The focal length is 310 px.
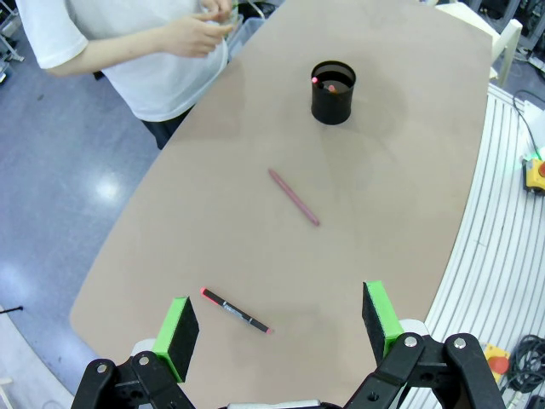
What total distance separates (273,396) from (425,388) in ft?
1.126

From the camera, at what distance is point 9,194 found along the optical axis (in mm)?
1891

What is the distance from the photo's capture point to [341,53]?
2.169 ft

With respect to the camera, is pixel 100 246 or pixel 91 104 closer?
pixel 100 246

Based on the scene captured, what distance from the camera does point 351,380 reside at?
0.447m

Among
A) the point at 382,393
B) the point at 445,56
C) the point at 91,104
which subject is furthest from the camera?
the point at 91,104

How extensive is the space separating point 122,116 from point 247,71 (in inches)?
64.88

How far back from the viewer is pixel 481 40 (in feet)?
2.111

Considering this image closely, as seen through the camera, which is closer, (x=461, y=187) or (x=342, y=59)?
(x=461, y=187)

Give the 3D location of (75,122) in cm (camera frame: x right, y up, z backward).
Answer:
(-154.8, 68.4, -199.5)

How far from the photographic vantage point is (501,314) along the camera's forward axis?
1.815ft

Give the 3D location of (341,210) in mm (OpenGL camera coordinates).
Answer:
(122, 0, -543)

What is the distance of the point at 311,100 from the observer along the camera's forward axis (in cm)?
62.6

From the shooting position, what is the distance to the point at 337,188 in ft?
1.828

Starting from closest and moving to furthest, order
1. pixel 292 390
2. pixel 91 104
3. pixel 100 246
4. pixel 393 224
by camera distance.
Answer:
pixel 292 390 < pixel 393 224 < pixel 100 246 < pixel 91 104

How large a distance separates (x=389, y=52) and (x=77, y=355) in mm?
2094

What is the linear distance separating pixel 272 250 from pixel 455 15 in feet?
4.206

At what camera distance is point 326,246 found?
0.526 metres

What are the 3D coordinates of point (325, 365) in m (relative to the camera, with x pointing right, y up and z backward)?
(0.086, -0.257, -0.460)

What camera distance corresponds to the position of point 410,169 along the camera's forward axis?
1.812 ft

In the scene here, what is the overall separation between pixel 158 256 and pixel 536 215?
919mm

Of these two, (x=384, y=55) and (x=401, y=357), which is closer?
(x=401, y=357)

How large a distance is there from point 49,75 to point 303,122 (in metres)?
3.069
